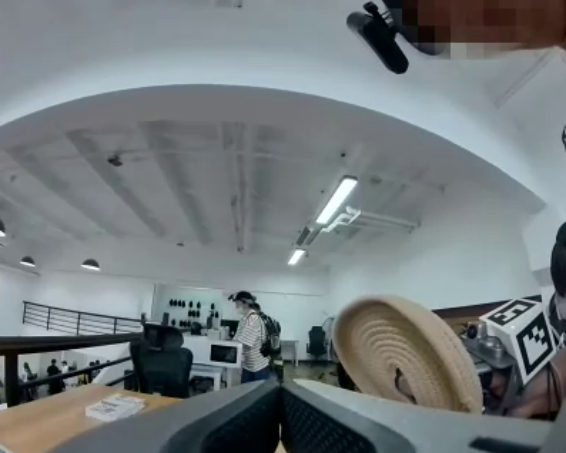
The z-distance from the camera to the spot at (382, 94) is one hundred centimetres.
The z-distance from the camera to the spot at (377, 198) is three hundred forty-four centimetres.
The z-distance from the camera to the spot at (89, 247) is five hundred thirty-one centimetres.
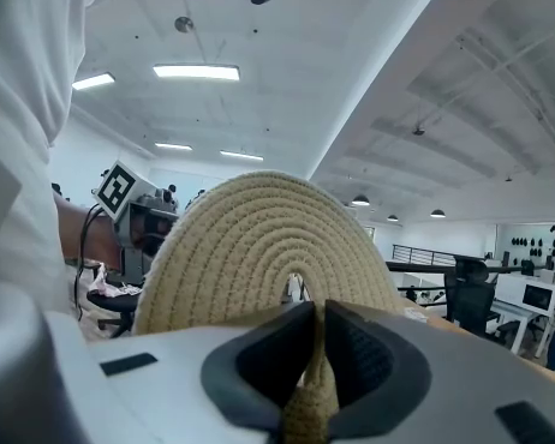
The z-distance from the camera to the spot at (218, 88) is three hundred sixteen centimetres.
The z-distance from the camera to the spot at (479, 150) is two hundred forty-four centimetres.
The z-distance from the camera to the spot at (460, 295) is eighty-eight centimetres.
